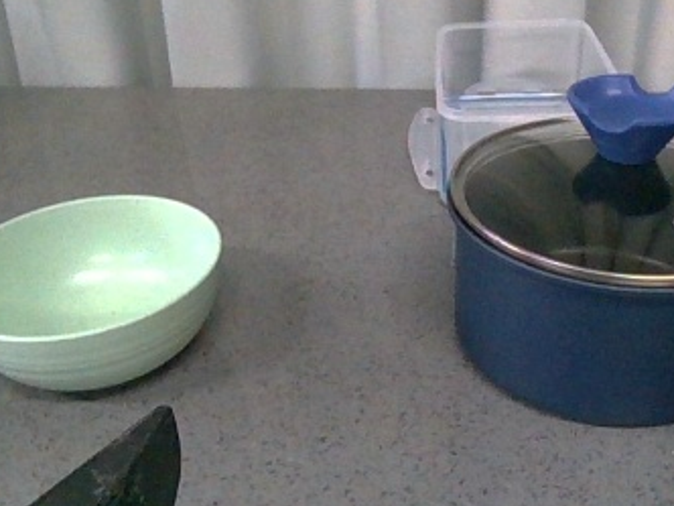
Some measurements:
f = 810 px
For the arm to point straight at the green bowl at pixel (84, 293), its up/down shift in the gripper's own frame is 0.183 m down.
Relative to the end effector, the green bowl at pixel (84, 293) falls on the left.
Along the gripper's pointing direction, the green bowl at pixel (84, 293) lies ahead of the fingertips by 0.308 m.
